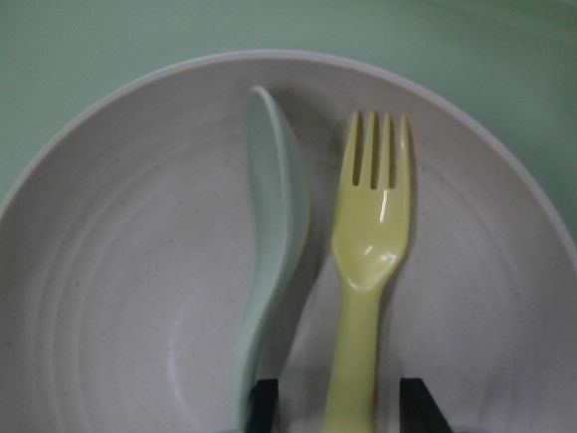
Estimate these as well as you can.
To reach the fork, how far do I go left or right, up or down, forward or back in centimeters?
Right by 1.0 cm, up by 5.9 cm, back by 0.0 cm.
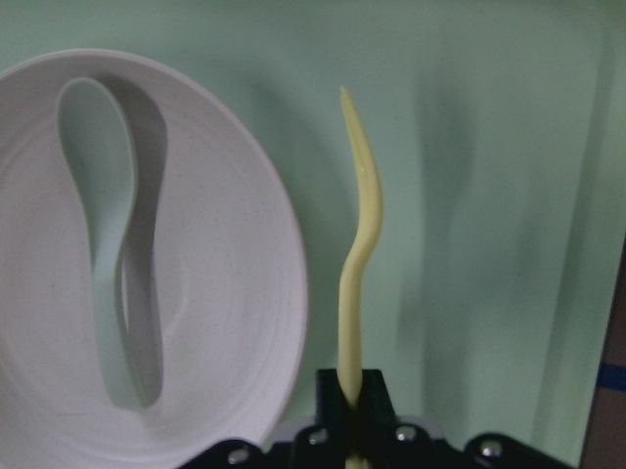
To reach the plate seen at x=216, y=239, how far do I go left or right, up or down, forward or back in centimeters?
Left by 5.6 cm, up by 5.1 cm, forward by 4.7 cm.
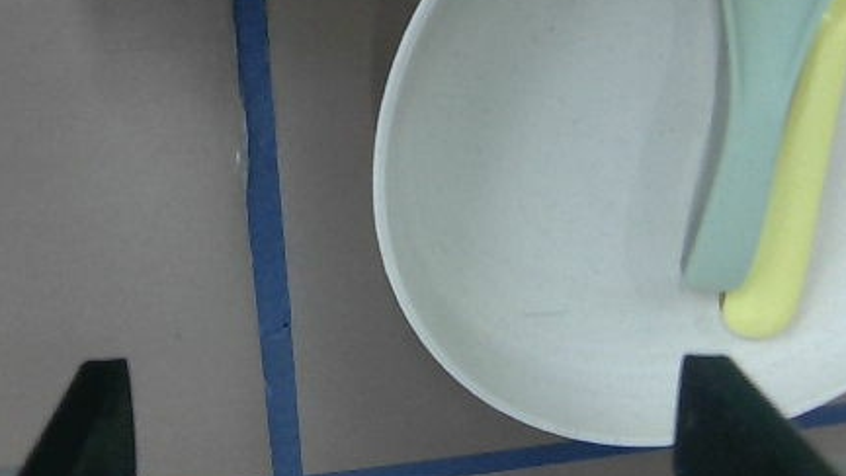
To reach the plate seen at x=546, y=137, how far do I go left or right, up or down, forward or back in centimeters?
Right by 4.6 cm, up by 2.1 cm, forward by 11.3 cm.
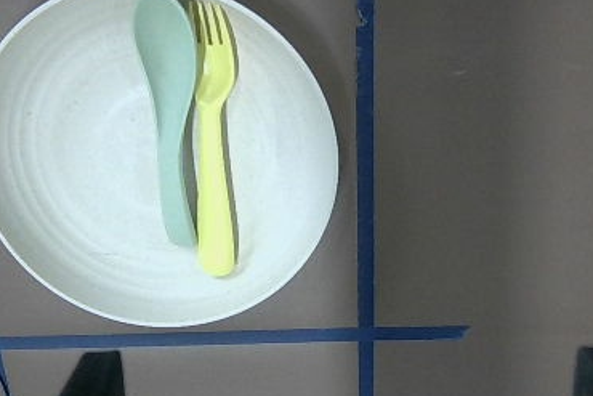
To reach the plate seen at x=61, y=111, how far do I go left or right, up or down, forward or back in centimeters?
Left by 14.8 cm, up by 2.5 cm, forward by 26.9 cm.
